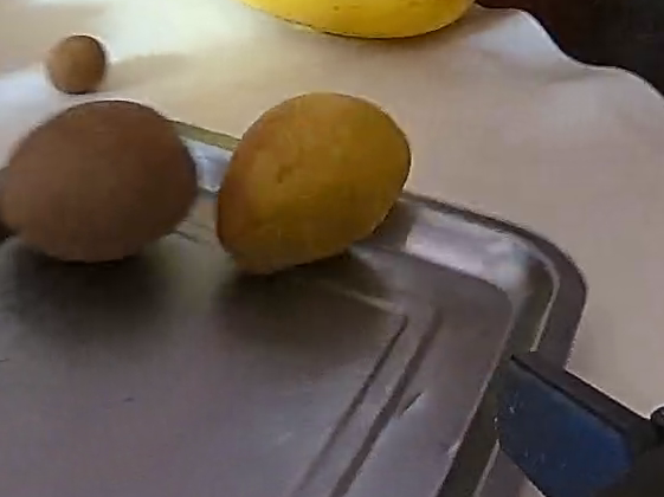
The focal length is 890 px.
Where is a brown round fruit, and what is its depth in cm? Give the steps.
Pixel: (100, 179)
Opposite edges: (14, 237), (177, 131)
Size in pixels = √((177 − 14)² + (237 − 131)²) = 194 px
Real size ≈ 6.3 cm
Distance = focal length × real size / size in pixels = 890 × 6.3 / 194 = 28.9 cm
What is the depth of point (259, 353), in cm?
26.0
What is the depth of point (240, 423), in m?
0.23
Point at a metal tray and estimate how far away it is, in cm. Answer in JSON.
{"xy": [449, 278], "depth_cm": 29.6}
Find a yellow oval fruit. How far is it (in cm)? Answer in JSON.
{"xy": [310, 194], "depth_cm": 27.2}
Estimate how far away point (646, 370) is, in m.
0.27
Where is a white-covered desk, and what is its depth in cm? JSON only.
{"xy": [612, 160], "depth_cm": 40.2}
